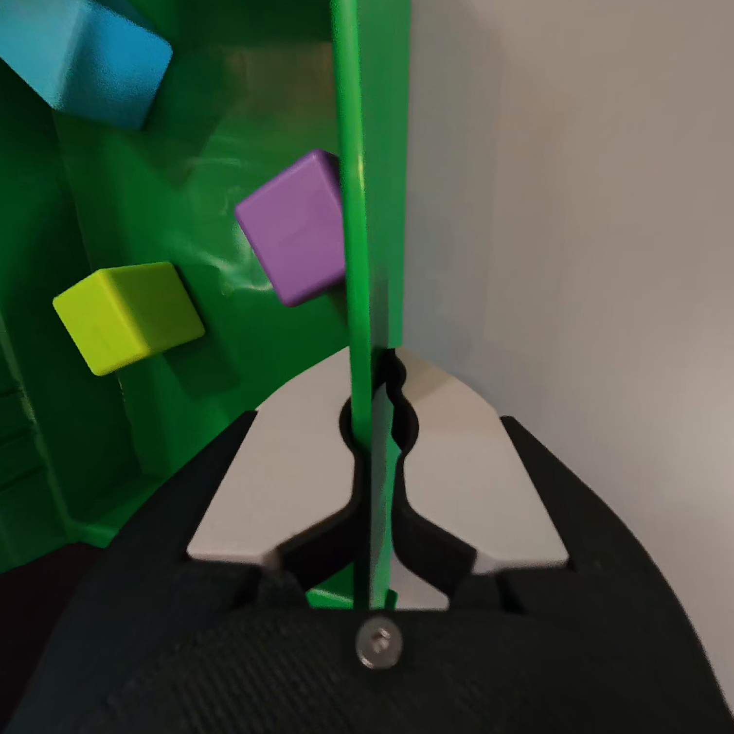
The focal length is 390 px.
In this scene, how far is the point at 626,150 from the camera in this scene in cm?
13.7

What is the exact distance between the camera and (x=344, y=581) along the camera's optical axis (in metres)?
0.176

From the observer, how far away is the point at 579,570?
0.202 ft

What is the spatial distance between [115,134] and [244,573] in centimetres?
21.4

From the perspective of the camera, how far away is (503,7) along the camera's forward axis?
13.7 cm

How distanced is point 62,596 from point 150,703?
0.311 meters

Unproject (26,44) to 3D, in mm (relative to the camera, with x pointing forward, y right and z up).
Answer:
(149, -123, 116)

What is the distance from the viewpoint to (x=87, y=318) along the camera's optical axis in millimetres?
180

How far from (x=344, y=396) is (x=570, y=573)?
0.062 m

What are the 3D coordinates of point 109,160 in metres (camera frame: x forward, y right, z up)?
(0.196, -0.124, 0.099)

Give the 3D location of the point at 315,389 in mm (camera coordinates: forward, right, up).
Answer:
(105, -13, -6)

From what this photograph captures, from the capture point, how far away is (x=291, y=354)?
0.643 ft

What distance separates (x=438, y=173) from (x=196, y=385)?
163mm

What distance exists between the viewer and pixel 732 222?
0.133 metres

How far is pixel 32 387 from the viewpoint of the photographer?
0.665 feet

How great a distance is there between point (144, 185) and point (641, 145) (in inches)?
8.34

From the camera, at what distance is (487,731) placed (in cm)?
4.2
